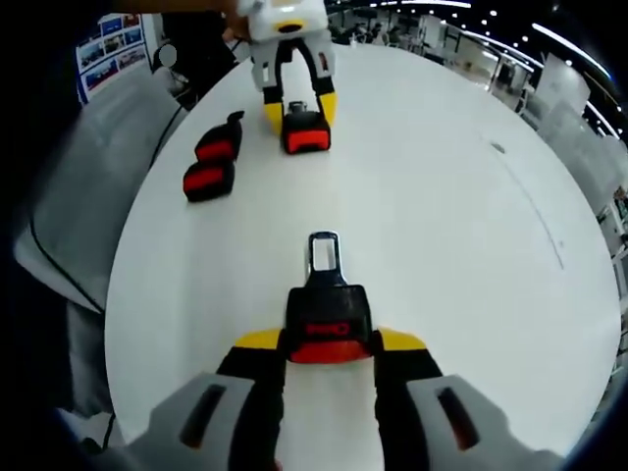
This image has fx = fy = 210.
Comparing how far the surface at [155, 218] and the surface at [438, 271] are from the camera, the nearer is the surface at [438, 271].
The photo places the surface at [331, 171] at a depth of 7.9 inches.
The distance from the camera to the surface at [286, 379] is 4.4 inches.
